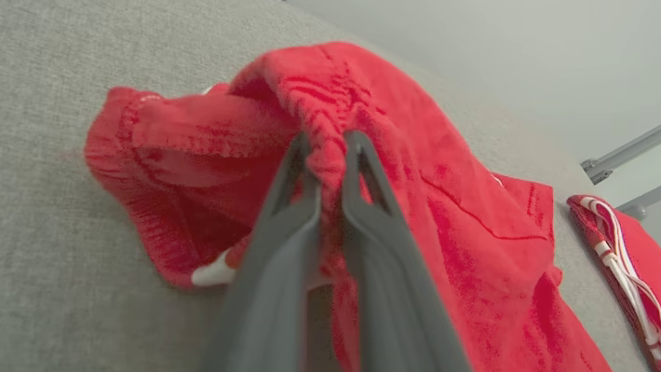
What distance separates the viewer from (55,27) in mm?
203

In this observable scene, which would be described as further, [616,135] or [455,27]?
[616,135]

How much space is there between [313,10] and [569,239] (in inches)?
19.69

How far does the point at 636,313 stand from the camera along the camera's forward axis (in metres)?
0.410

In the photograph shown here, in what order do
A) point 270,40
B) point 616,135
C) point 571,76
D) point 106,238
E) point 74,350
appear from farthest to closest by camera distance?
point 616,135 > point 571,76 > point 270,40 > point 106,238 > point 74,350

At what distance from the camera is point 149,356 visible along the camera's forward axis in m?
0.163

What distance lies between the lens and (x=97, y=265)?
0.165m

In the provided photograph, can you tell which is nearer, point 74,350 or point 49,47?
point 74,350

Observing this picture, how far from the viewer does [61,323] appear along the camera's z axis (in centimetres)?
15.2

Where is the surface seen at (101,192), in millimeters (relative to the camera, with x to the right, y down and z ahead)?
(-87, 2, 178)

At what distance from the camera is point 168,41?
0.242 metres

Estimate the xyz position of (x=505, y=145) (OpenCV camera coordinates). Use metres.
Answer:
(0.175, -0.040, 0.447)

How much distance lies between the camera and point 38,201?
163mm

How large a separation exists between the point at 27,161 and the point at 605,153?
137.1cm

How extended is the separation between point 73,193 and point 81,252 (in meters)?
0.023

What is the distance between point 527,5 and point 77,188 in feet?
2.587

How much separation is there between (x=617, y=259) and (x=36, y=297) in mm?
446

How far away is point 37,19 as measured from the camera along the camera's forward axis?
200 millimetres

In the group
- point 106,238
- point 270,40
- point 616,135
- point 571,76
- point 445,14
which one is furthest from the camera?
point 616,135

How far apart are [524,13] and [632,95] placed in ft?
1.468

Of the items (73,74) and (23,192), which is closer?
(23,192)

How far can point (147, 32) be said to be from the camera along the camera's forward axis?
0.236 metres

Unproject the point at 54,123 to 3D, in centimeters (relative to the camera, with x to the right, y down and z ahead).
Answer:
(-10.9, -2.5, 17.9)
